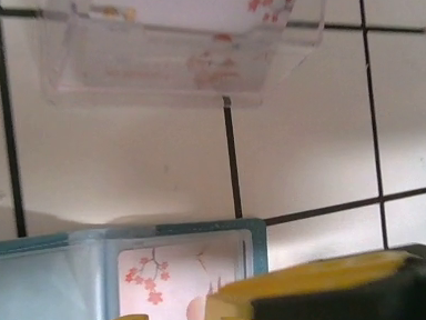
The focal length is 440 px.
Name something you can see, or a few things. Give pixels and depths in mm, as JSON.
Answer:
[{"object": "credit cards", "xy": [163, 284], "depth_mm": 188}, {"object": "holder", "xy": [82, 63], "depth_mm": 177}]

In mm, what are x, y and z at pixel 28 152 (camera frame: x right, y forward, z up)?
(-72, 167, 3)

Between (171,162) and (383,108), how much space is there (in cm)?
14.3

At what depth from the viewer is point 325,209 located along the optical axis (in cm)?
24.3

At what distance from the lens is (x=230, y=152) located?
21.4cm

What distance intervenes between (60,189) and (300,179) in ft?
0.406

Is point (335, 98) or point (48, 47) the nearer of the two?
point (48, 47)

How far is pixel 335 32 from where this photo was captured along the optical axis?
0.830ft

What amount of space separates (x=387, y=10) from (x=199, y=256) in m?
0.189

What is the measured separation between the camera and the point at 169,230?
194 millimetres

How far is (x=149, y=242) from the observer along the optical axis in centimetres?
18.8

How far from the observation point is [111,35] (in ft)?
0.547

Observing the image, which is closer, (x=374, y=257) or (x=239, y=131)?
(x=374, y=257)

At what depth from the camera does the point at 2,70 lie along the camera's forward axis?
16.4 cm

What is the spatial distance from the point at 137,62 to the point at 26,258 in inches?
3.56

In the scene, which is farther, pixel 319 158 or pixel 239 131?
pixel 319 158

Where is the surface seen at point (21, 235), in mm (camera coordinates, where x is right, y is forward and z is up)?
(-74, 164, -29)

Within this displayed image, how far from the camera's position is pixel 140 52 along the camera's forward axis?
0.178 metres
